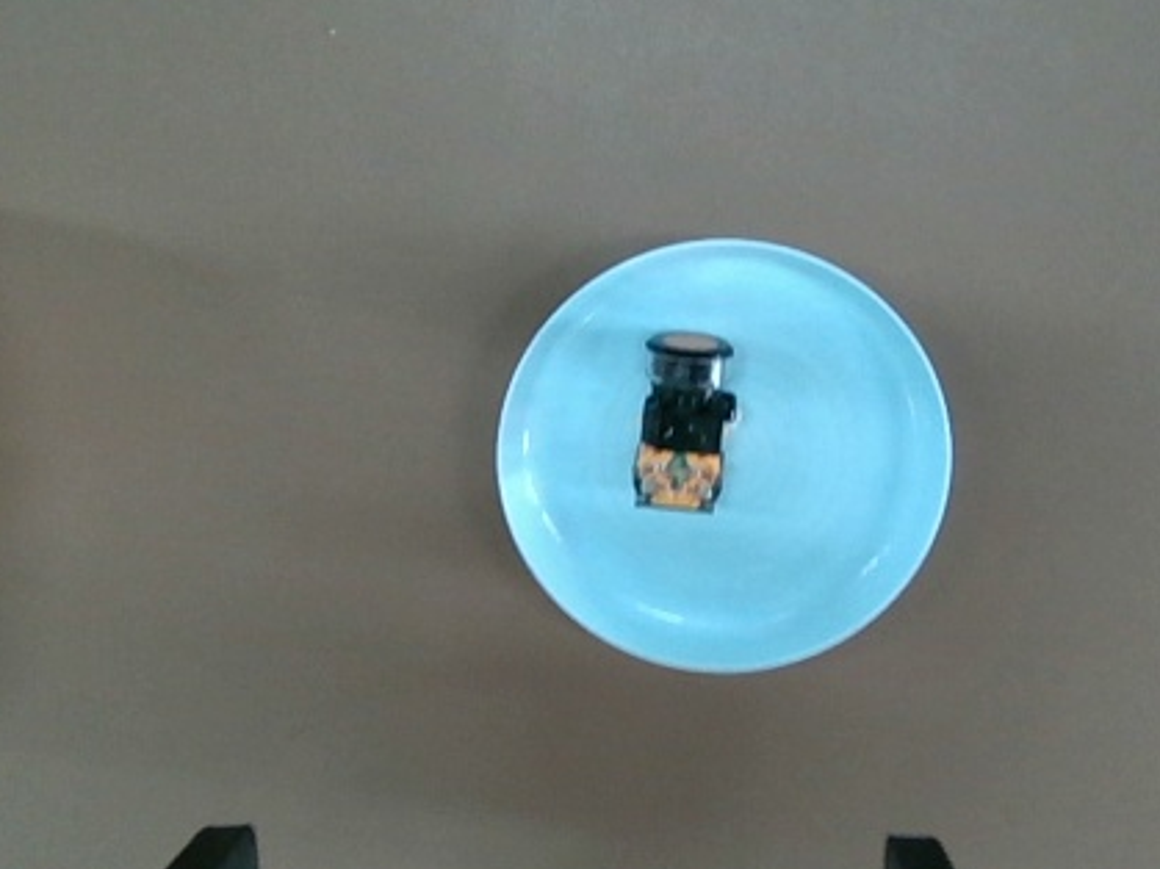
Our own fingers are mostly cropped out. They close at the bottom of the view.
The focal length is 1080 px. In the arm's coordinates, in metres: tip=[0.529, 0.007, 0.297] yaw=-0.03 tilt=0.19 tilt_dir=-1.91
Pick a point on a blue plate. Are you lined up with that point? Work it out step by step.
Blue plate: pixel (820, 529)
Where the gripper would land: (655, 427)
Error right in the picture ~ 0.070 m
Error up in the picture ~ -0.052 m
Picture right, in the arm's axes = (cos(yaw), sin(yaw)) = (cos(-0.03), sin(-0.03)) = (1.000, -0.030)
Picture up, in the arm's axes = (-sin(yaw), cos(yaw)) = (0.030, 1.000)
Move = error right * picture right + error up * picture up = 0.070 * (1.000, -0.030) + (-0.052) * (0.030, 1.000) = (0.068, -0.054) m
New position = tip + move = (0.529, 0.007) + (0.068, -0.054) = (0.597, -0.047) m
Length of the move = sqrt(0.068**2 + (-0.054)**2) = 0.087 m
Lined up (within 0.02 m)? 0.087 >= 0.02, so no
